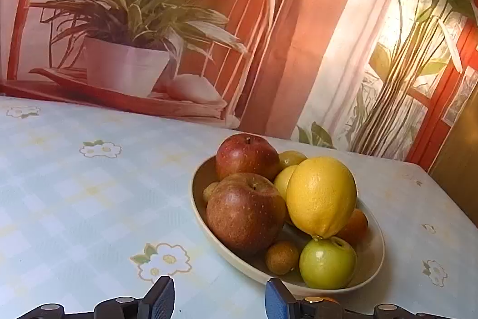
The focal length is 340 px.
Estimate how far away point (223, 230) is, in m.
0.25
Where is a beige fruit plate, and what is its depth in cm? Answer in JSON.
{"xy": [369, 250], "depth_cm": 30.9}
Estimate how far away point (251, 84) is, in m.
0.56
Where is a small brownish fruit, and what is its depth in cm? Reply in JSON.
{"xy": [281, 256], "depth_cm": 25.9}
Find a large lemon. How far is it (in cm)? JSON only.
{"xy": [321, 186], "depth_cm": 23.8}
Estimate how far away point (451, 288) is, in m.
0.32
